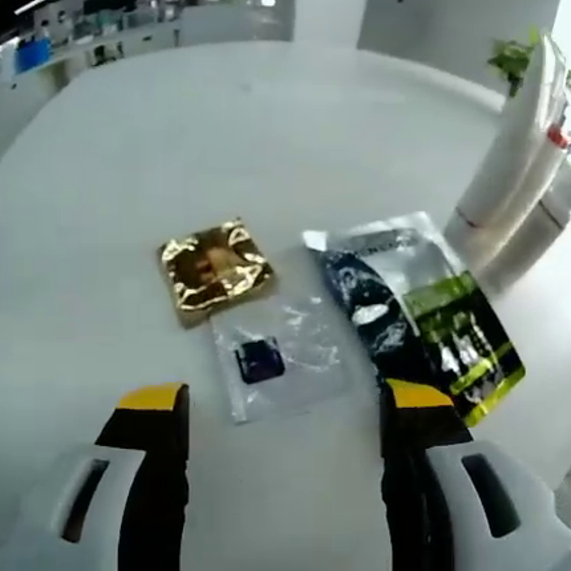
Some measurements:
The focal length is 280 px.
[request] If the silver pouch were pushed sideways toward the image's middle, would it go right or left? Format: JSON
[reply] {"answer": "left"}
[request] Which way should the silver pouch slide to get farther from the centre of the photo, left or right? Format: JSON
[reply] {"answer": "right"}
